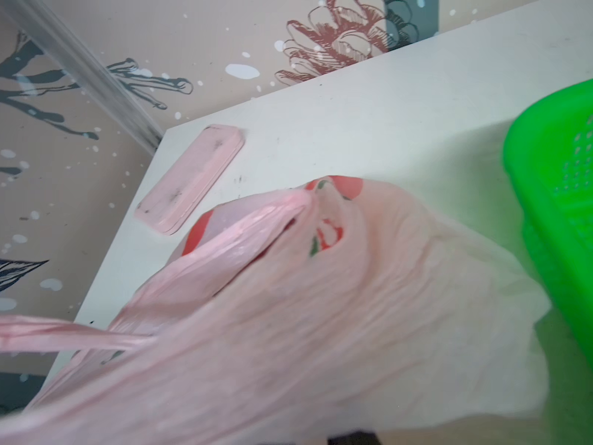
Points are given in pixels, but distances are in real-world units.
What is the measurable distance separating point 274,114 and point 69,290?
44.8 centimetres

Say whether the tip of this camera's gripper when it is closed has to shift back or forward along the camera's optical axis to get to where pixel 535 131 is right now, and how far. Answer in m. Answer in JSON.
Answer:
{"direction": "forward", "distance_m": 0.064}

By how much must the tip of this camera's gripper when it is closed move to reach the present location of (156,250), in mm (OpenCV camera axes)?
(-214, -10, 296)

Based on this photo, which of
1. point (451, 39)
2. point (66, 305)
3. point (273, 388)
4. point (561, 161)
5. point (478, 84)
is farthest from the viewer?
point (66, 305)

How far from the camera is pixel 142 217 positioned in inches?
15.54

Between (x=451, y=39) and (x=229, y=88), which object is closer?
(x=451, y=39)

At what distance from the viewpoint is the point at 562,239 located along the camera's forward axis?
12.0 cm

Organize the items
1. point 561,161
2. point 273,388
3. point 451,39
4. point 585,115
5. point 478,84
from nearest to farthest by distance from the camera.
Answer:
point 273,388 → point 585,115 → point 561,161 → point 478,84 → point 451,39

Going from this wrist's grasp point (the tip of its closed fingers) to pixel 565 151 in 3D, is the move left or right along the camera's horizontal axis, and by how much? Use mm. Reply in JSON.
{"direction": "right", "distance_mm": 201}

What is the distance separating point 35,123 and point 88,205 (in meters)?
0.140

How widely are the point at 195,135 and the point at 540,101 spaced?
0.541 metres

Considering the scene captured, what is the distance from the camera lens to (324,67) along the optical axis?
0.487m

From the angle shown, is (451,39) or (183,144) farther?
(183,144)

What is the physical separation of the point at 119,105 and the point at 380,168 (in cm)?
56.3

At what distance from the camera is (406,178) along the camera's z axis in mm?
291

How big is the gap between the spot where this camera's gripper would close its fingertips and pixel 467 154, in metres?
0.293

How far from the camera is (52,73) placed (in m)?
0.465

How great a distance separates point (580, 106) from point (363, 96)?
0.284 metres

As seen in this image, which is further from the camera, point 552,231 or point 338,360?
point 552,231

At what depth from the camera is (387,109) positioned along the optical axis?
364 millimetres

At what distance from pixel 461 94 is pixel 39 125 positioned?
2.171 feet

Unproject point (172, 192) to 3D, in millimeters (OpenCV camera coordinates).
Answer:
(-190, -44, 398)

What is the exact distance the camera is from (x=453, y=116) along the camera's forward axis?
0.312 meters

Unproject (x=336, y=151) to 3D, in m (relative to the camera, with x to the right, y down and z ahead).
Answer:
(0.059, -0.096, 0.358)

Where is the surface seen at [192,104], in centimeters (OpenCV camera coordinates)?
(-22.9, -24.5, 56.6)

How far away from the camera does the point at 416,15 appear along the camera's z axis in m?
0.411

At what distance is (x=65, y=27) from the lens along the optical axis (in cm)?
46.2
